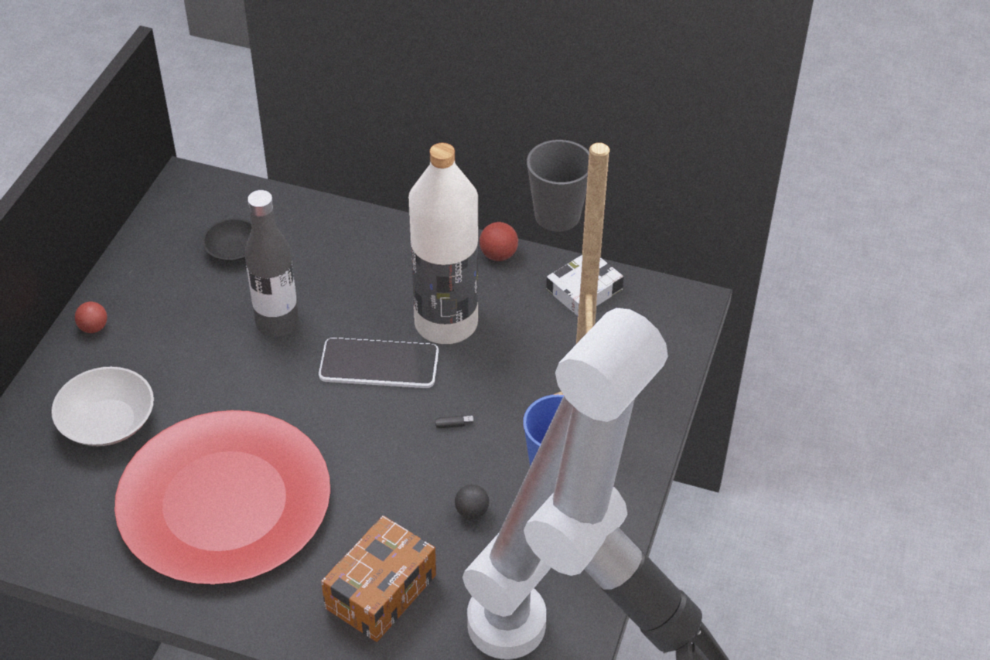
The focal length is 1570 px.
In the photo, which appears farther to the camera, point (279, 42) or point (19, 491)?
point (279, 42)

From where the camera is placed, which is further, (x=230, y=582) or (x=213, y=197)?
(x=213, y=197)

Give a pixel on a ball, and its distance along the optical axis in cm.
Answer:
[498, 241], 221.3 cm

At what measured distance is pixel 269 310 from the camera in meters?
2.113

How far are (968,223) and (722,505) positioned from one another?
1027mm

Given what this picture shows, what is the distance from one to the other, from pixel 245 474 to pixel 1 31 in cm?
247.7

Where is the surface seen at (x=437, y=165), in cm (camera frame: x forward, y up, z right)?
(194.5, 20.4, -7.1)

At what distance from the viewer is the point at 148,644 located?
2.794 m

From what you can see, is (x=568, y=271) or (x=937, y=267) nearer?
(x=568, y=271)

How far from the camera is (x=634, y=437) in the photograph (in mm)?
2039

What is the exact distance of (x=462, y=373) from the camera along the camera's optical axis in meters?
2.110

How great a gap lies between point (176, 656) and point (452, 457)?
1058 mm

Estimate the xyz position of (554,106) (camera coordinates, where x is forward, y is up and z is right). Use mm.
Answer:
(2511, 359, 95)

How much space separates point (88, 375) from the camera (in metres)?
2.062

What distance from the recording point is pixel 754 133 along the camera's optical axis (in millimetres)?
2420

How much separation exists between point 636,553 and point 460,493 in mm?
441

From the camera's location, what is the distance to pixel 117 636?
2.651 metres

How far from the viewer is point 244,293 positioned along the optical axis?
2207 millimetres
